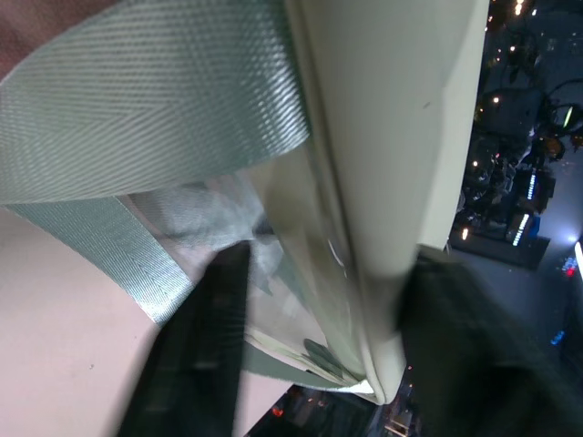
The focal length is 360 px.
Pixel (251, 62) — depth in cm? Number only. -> 6.1
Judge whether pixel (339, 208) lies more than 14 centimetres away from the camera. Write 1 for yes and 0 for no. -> 0
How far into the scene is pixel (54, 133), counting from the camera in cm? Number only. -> 7.3
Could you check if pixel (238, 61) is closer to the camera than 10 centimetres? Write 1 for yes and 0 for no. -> 1
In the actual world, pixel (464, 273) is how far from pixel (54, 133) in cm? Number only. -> 8.7
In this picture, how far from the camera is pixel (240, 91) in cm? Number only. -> 6.3
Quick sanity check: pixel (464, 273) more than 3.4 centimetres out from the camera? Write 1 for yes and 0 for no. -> 1
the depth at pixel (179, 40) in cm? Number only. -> 6.2
